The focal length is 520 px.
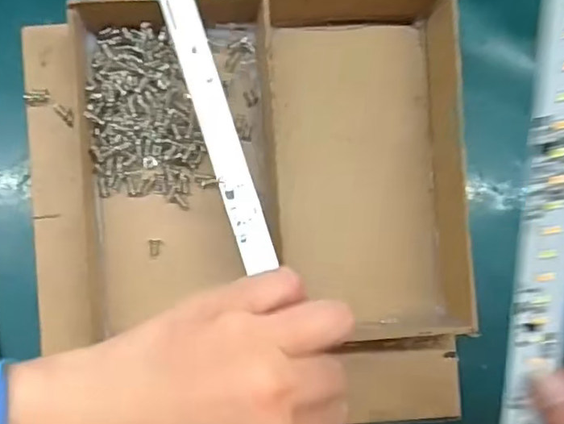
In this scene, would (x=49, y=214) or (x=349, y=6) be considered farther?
(x=349, y=6)

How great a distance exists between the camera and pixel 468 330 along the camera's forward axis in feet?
1.016

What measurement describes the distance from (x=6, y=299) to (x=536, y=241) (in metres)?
0.275

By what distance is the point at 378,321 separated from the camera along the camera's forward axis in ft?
1.088

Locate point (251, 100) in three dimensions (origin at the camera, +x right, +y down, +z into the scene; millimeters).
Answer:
(-22, -67, 341)

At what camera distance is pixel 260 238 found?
285mm

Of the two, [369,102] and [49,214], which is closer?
[49,214]

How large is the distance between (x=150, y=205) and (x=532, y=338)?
0.692 feet

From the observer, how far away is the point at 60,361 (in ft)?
0.644

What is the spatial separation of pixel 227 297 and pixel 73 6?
200mm

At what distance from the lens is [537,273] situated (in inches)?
9.22

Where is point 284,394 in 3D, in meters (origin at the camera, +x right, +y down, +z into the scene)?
(0.001, 0.069, 0.192)

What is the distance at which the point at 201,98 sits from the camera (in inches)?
11.78

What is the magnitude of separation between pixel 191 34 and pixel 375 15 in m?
0.117

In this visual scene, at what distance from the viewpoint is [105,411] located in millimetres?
187

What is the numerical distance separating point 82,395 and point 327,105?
234 millimetres

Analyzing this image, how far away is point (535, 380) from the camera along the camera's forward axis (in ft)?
0.795

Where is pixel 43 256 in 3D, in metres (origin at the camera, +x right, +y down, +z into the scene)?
(-0.147, 0.027, 0.301)

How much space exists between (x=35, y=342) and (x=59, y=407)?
0.395 feet

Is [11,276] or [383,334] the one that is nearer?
[11,276]

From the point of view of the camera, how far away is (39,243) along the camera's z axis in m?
0.302
